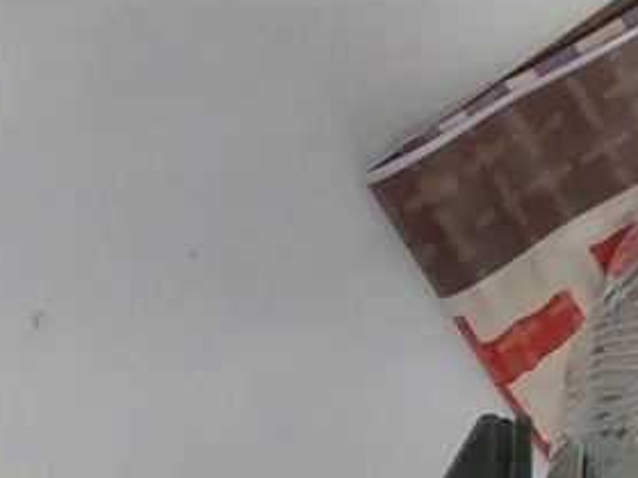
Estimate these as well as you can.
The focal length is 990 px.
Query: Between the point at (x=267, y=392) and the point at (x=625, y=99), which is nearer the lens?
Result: point at (x=625, y=99)
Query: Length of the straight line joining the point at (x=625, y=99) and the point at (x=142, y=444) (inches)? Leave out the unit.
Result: 5.4
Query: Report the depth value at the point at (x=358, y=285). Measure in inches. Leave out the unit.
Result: 9.0
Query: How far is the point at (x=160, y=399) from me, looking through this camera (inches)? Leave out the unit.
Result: 9.6
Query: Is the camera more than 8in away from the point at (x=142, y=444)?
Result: yes
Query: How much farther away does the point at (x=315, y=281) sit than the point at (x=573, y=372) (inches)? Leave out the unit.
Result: 1.7
